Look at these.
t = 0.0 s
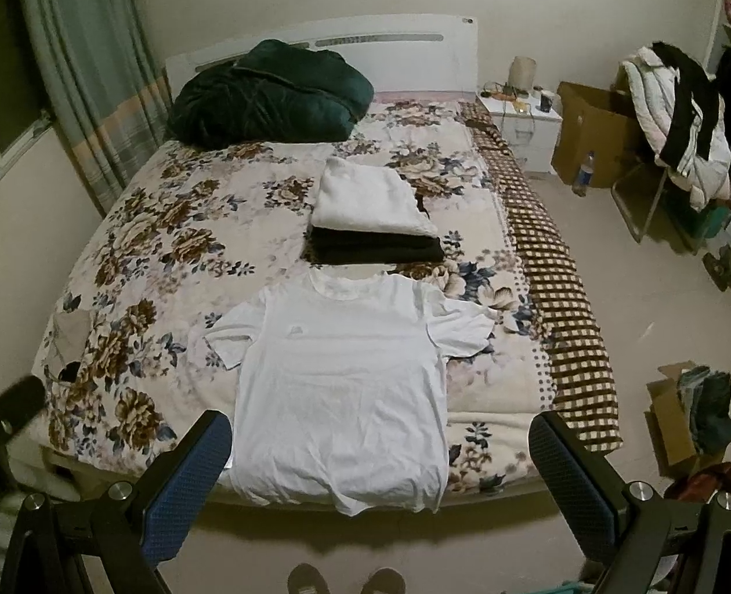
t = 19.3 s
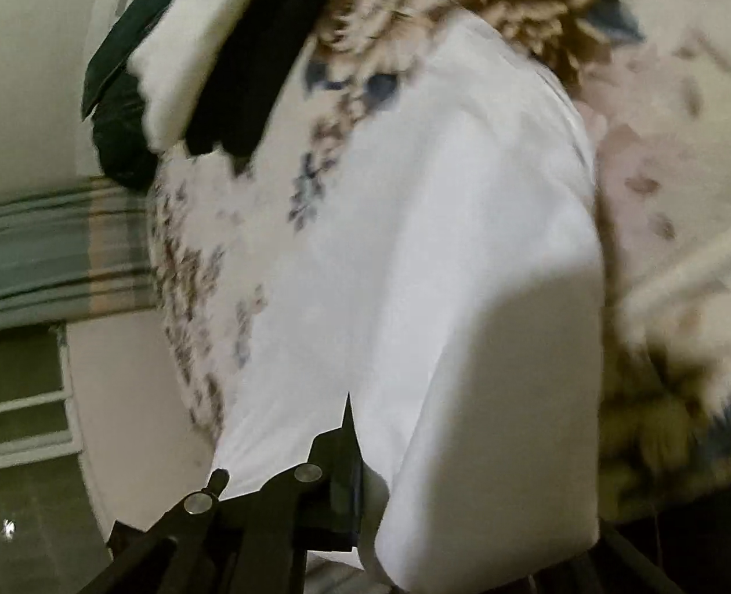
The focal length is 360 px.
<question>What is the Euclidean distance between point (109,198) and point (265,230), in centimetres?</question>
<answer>201.5 cm</answer>
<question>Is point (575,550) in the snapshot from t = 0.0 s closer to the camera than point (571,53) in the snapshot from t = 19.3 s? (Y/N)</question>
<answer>N</answer>
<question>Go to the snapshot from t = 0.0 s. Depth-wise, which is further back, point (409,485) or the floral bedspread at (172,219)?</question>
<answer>The floral bedspread at (172,219)</answer>
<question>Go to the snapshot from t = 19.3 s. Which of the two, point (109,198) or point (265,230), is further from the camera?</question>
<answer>Point (109,198)</answer>
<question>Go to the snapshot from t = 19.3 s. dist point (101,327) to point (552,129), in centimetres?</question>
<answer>200.5 cm</answer>
